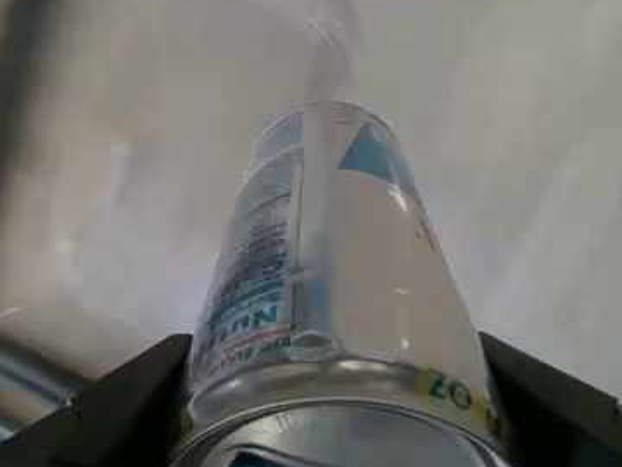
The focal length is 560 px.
Assess if the spot at pixel (301, 433) is at a larger distance from the camera than the spot at pixel (296, 37). Nope.
As seen in the photo, which lies farther from the camera: the spot at pixel (6, 464) or the spot at pixel (361, 63)? The spot at pixel (361, 63).
I'd like the distance from the camera to the spot at pixel (591, 19). Around 25.5 cm.
What distance is the spot at pixel (135, 14) from the camera at? Around 28.2 cm.
Check whether the distance from the camera to the spot at pixel (232, 78) is below 20 cm. Nope.
